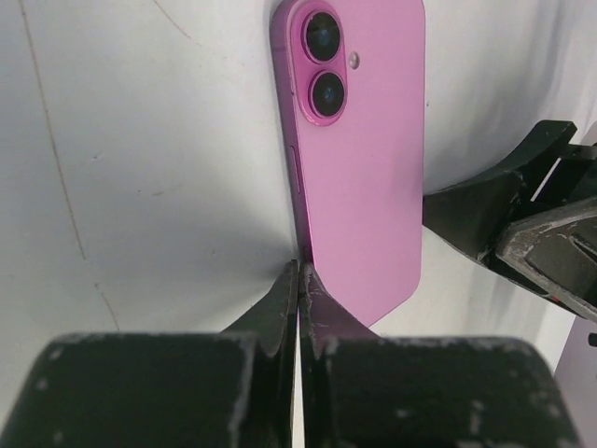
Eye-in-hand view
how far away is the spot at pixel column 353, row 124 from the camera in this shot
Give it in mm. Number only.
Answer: 133
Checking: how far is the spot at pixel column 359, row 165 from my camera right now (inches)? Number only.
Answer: 5.6
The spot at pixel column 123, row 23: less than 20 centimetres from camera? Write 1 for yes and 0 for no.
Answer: 1
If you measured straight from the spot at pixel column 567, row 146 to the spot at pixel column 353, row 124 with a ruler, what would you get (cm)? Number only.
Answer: 17.7
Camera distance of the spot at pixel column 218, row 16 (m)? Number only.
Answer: 0.101
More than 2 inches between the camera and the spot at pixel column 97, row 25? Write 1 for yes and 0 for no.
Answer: 1
